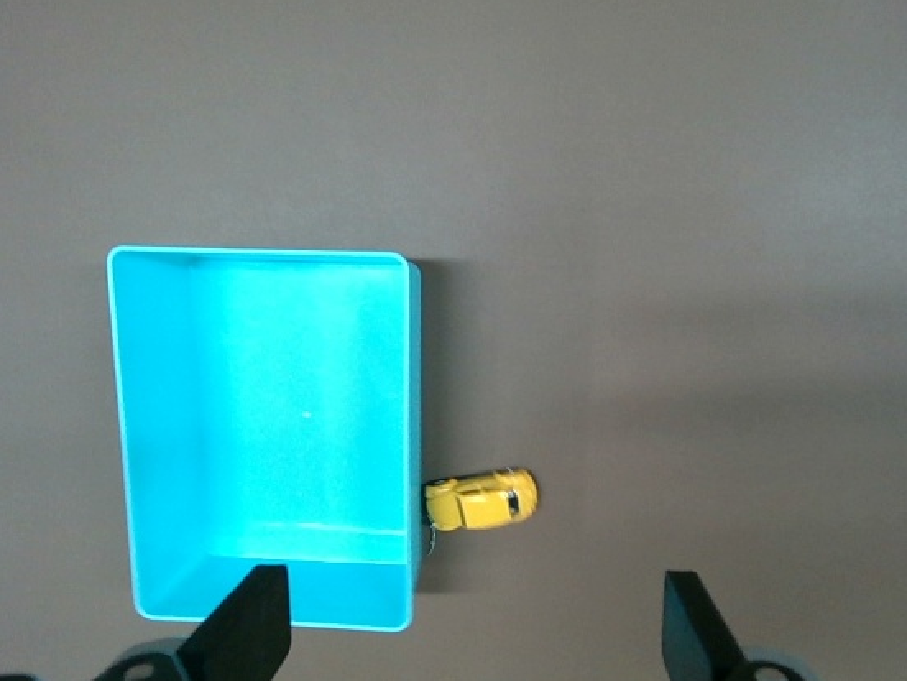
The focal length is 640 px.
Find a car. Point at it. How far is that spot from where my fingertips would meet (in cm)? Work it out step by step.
Where the fingertips would meet: pixel (477, 606), depth ≈ 16.4 cm
Car: pixel (482, 500), depth ≈ 59.3 cm
Forward = object depth - fingertip depth = 59.3 - 16.4 = 42.9 cm
Right of the fingertips ≈ -2.3 cm
Down from the fingertips ≈ 6.3 cm
Straight-line distance = √(forward² + right² + down²) = √(42.9² + (-2.3)² + 6.3²) = 43.4 cm
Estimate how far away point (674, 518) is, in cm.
62.6
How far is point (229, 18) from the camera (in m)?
0.56
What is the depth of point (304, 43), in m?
0.56
